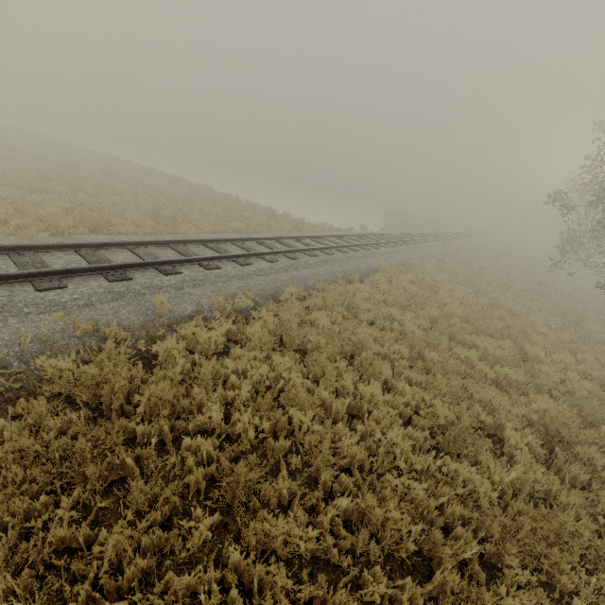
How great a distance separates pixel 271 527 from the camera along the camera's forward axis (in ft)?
9.87

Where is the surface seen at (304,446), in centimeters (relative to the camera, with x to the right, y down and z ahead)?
(3, 204, 428)

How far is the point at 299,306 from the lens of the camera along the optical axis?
26.1ft

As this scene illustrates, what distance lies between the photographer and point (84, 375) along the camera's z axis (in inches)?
159

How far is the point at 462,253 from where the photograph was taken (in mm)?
23938

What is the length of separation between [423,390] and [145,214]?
12.7 m

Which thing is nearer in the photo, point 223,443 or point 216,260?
point 223,443

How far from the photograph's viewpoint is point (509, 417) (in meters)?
6.14

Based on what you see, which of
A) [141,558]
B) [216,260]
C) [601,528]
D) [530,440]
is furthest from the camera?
[216,260]

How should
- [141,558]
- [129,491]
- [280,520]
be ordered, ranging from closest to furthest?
[141,558]
[280,520]
[129,491]

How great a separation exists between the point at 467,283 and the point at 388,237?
767 cm

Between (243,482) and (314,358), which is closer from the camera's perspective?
(243,482)

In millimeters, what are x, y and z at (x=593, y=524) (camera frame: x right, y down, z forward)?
(3945, 3009, 4105)

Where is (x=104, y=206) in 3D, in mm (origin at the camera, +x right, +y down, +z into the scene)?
(-7938, -3846, 12125)

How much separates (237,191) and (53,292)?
33929mm

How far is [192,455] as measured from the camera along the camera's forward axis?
13.3ft

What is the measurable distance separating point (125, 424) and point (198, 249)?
6.82 metres

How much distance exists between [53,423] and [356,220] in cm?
3405

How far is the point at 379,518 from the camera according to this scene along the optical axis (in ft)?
11.8

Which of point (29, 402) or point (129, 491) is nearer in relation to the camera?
point (129, 491)

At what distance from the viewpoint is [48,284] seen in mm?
5793

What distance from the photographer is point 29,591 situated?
264 centimetres

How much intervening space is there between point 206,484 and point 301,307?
4.83m
